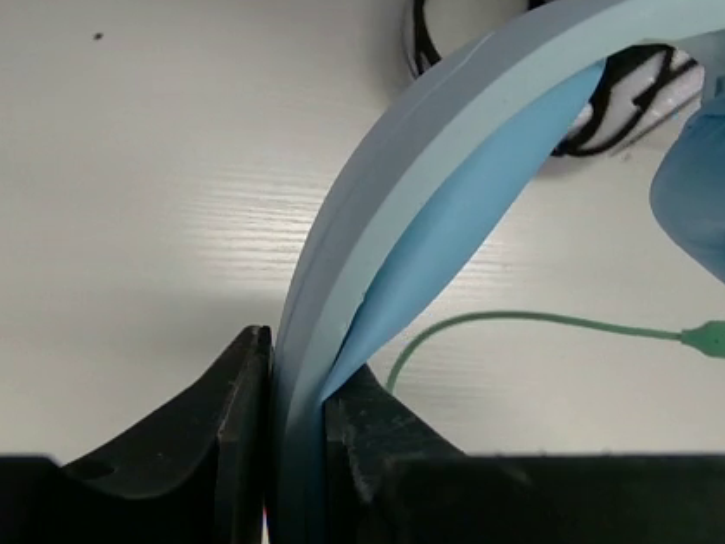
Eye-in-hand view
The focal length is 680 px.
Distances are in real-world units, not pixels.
how far is it point (201, 281) to point (12, 269)
A rough figure will do. 9 centimetres
So is point (210, 307) further from the camera than 20 centimetres, would you say? Yes
what depth is point (464, 238) at
A rough figure will do. 11 centimetres
Quick one: depth of point (312, 77)? A rough figure will do. 39 centimetres
Need the farther of point (544, 281) and point (12, 269) from the camera. Point (544, 281)
Give me the range from the camera to point (201, 281). A rough figure will do. 36 centimetres
Compute the norm of the vector from point (464, 238) to point (312, 77). A rough figure will do. 30 centimetres
What depth does the camera see point (118, 321) at? A rough figure will do. 35 centimetres
